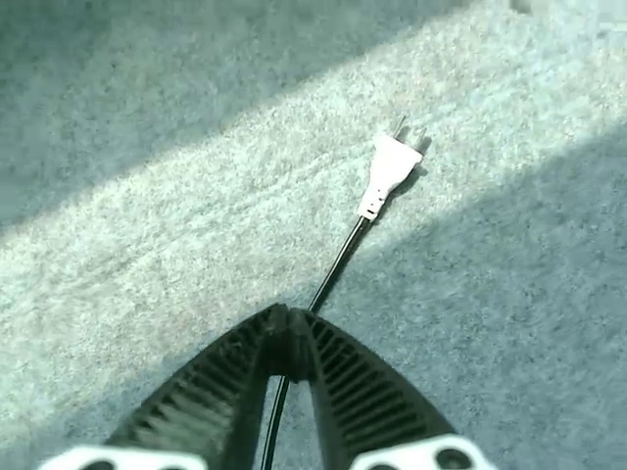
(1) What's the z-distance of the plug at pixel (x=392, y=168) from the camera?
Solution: 21.8 centimetres
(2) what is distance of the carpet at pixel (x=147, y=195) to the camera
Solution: 21.4 centimetres
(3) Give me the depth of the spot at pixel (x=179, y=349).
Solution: 20.6 centimetres
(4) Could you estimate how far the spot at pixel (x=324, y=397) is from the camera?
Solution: 9.7 centimetres
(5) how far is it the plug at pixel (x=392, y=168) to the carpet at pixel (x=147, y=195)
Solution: 12.0 centimetres
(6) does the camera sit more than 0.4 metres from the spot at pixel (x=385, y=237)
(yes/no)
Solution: no
